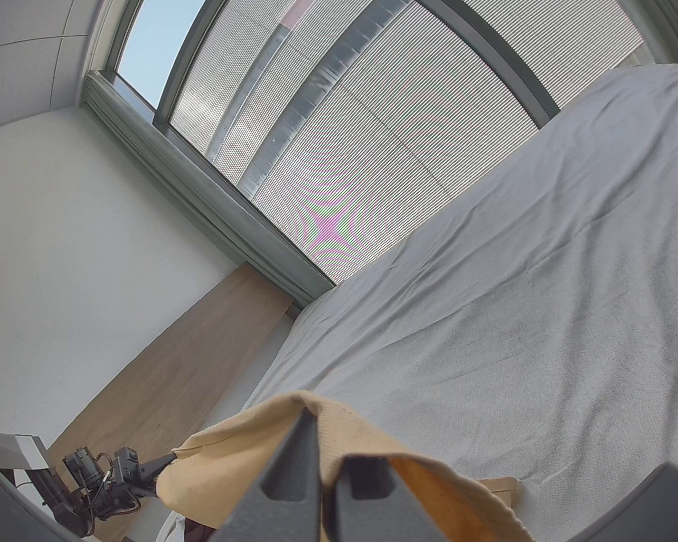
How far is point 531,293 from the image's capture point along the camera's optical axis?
1.042ft

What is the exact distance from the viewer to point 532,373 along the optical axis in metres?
0.23

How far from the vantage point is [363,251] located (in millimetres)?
1357

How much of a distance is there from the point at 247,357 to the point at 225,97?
143.5 cm

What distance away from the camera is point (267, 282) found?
1.47m

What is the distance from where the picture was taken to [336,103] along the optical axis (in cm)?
102.9

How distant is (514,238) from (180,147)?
1788mm

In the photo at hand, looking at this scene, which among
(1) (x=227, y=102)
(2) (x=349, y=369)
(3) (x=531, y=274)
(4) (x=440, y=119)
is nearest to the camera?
(3) (x=531, y=274)

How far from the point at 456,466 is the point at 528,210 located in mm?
520

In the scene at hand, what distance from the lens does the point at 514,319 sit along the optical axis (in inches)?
12.33

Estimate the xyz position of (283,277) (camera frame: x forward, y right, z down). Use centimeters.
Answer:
(142.9, -33.1, 4.0)

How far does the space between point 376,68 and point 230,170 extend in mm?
1005

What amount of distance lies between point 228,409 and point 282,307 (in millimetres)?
653

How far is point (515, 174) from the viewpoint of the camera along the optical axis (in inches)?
24.95

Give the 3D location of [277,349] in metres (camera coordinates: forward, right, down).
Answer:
(1.277, -0.334, 0.426)

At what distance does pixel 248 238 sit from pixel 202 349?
0.65 meters

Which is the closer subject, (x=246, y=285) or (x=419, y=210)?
(x=419, y=210)

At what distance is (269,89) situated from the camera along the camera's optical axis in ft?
3.49

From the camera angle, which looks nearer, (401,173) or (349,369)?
(349,369)

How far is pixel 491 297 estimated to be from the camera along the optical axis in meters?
0.39

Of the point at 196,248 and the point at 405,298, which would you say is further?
the point at 196,248

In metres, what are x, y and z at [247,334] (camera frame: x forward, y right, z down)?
(1.189, -0.470, 0.329)

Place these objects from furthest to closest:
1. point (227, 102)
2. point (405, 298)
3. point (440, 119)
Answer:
point (227, 102) → point (440, 119) → point (405, 298)
